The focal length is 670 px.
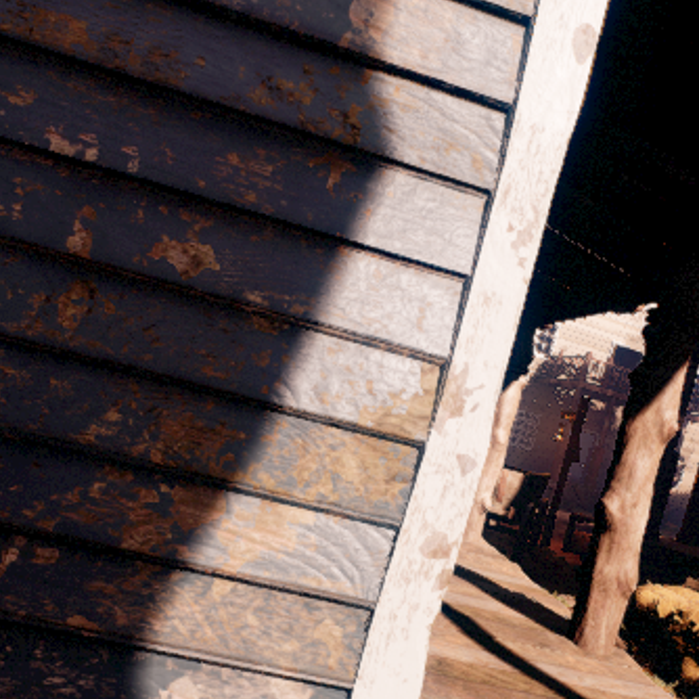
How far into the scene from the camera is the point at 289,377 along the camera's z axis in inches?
64.2

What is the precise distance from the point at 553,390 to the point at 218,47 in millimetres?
27876

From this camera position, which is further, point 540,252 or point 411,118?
point 540,252

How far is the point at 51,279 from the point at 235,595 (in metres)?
0.86

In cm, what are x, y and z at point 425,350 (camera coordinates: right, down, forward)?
(19, 1, 166)

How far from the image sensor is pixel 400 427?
164 centimetres

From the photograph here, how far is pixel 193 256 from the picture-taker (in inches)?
63.9

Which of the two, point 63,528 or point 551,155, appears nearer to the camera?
point 63,528

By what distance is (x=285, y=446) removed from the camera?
1.63 metres

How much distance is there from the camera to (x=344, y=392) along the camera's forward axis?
64.6 inches

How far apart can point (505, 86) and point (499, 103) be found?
0.04 meters

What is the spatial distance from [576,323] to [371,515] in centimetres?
2829

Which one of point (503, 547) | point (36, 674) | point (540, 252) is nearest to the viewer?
point (36, 674)

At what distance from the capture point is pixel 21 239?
1582mm

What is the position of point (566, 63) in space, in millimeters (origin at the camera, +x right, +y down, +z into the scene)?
(536, -691, 1710)

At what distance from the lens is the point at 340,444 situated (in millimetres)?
1642

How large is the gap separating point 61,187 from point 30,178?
0.07 m

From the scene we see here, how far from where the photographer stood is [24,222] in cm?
159

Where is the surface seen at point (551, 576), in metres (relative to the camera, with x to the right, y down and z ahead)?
(3.38, 3.81, 10.69)

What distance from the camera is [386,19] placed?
66.6 inches

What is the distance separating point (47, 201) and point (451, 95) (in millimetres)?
987

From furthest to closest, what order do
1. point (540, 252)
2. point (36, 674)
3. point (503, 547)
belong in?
1. point (503, 547)
2. point (540, 252)
3. point (36, 674)
